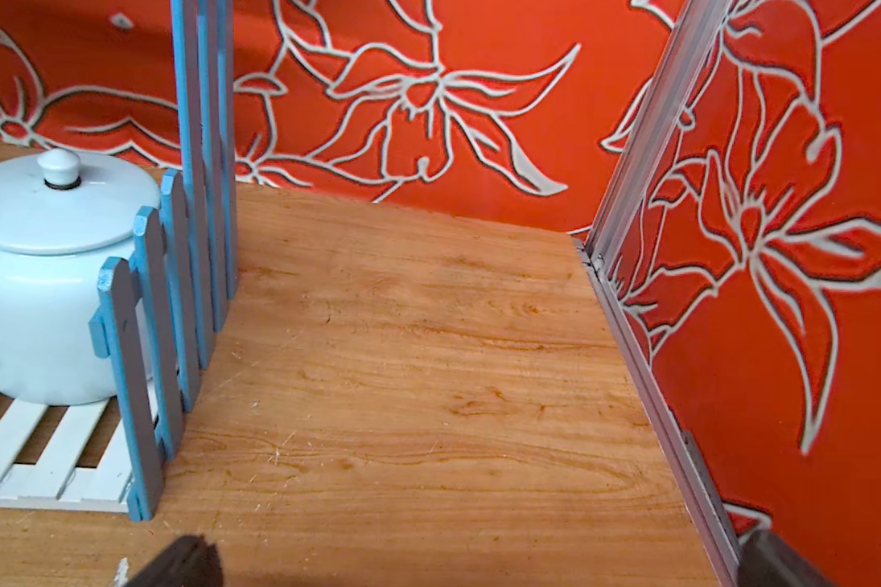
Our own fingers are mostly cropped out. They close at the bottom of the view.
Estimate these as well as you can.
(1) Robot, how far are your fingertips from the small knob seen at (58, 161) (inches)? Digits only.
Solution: 13.0
